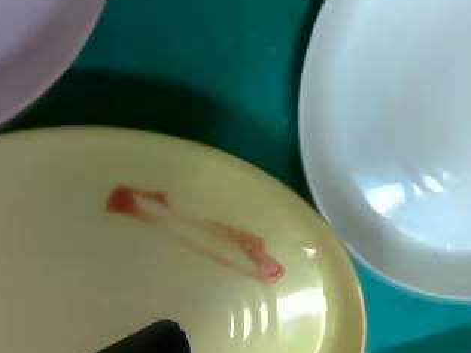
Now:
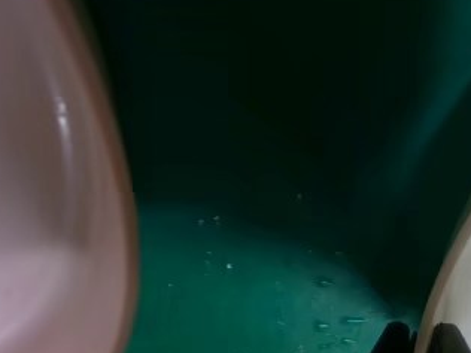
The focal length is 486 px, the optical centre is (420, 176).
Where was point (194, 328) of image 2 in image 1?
[150, 49]
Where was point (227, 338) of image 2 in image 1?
[171, 58]
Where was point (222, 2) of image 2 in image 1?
out of view
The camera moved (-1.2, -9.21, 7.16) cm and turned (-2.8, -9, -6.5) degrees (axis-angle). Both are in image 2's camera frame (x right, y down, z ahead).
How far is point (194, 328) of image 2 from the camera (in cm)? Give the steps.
Match in image 1: (150, 49)
Lens distortion: small
With the camera's turn undone = (150, 49) rotated by (2.8, 9, 6.5) degrees = (255, 9)
Disparity in y = 9 - 328 = -319 px
Pixels from centre = 9 - 176 = -167 px
Depth = (focal length * move down - pixels from centre * move ahead) / disparity = (486 * (-9.21) - (-167) * 7.16) / (-319) = (-4476.06 - (-1195.72)) / (-319) = -3280.34 / (-319) = 10.3 cm
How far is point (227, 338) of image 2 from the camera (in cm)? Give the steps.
Match in image 1: (171, 58)
Lens distortion: small
With the camera's turn undone = (171, 58) rotated by (2.8, 9, 6.5) degrees = (273, 19)
Disparity in y = 19 - 338 = -319 px
Pixels from centre = 19 - 176 = -157 px
Depth = (focal length * move down - pixels from centre * move ahead) / disparity = (486 * (-9.21) - (-157) * 7.16) / (-319) = (-4476.06 - (-1124.12)) / (-319) = -3351.94 / (-319) = 10.5 cm
